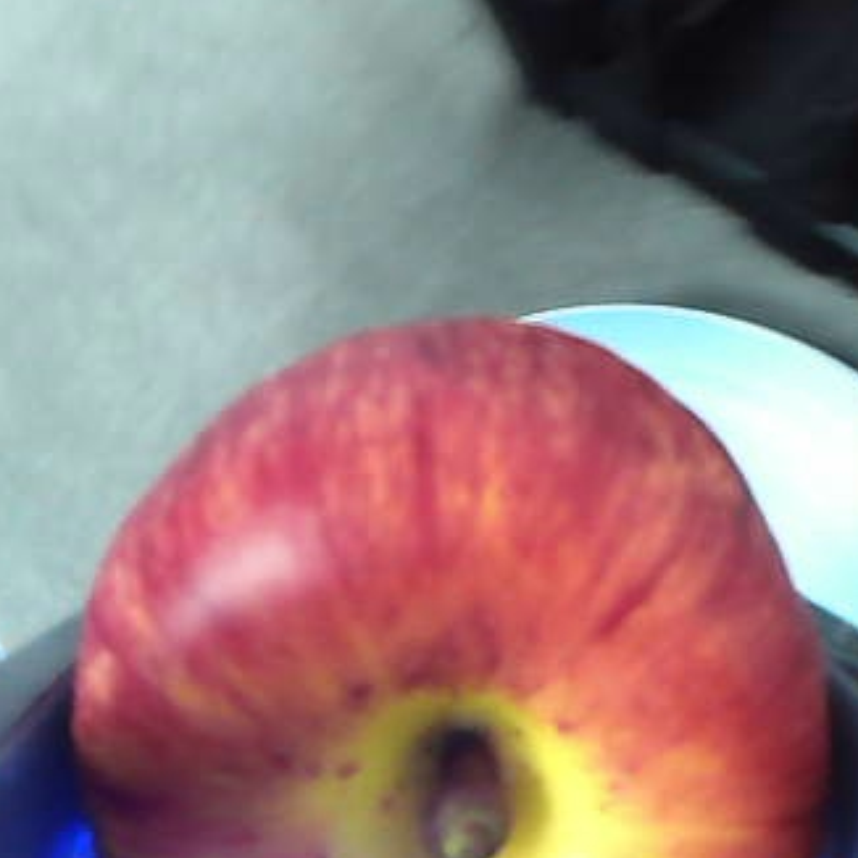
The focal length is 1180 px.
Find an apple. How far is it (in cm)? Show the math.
Location: (454, 669)
Opposite edges: (77, 669), (825, 669)
Span in the image = 825 - 77 = 748 px
Actual span: about 6.4 cm
Depth = focal length * actual span / span in the image = 1180 * 6.4 / 748 = 10.1 cm
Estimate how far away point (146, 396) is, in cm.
38.1
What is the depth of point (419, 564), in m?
0.09
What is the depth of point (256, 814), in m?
0.10
